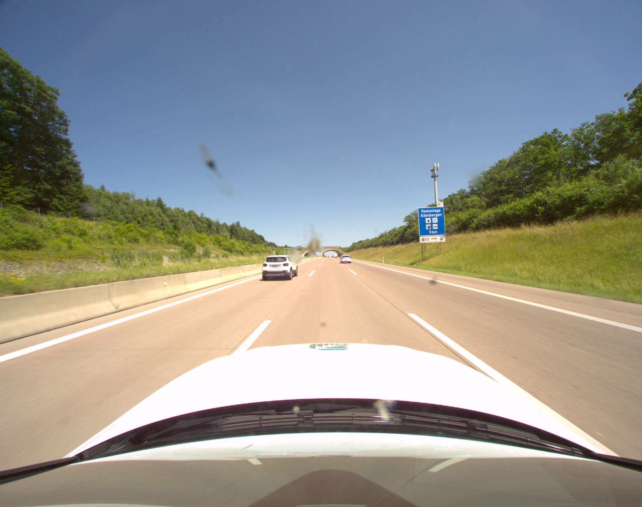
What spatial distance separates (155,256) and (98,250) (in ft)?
25.6

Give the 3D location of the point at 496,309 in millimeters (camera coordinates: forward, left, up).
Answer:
(6340, -4525, -1501)

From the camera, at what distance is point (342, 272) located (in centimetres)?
2045

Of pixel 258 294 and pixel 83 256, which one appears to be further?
pixel 83 256

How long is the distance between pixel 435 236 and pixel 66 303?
105 feet

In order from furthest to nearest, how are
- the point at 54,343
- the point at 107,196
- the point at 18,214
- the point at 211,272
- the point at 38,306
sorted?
the point at 107,196 > the point at 18,214 > the point at 211,272 > the point at 38,306 > the point at 54,343

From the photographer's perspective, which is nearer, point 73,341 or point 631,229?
point 73,341

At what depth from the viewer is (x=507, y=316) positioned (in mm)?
5583

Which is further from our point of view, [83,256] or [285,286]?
[83,256]

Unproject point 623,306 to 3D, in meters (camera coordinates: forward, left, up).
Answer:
(6.43, -7.98, -1.44)

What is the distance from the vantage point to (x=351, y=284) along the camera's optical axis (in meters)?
12.3

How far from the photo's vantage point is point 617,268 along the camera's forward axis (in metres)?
11.0

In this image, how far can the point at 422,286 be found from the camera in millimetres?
10992

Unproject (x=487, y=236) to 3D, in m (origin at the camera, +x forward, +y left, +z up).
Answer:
(24.70, -16.61, 1.55)

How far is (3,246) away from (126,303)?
33617mm

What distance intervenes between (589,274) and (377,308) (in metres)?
12.3

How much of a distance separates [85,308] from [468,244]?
99.7 ft

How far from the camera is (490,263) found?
19.2 meters

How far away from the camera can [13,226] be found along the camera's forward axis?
96.4 feet

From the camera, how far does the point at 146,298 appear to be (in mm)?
7992

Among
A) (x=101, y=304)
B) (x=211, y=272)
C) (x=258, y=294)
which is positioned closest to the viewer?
(x=101, y=304)

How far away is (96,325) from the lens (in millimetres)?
5570

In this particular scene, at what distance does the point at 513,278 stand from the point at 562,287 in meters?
2.79
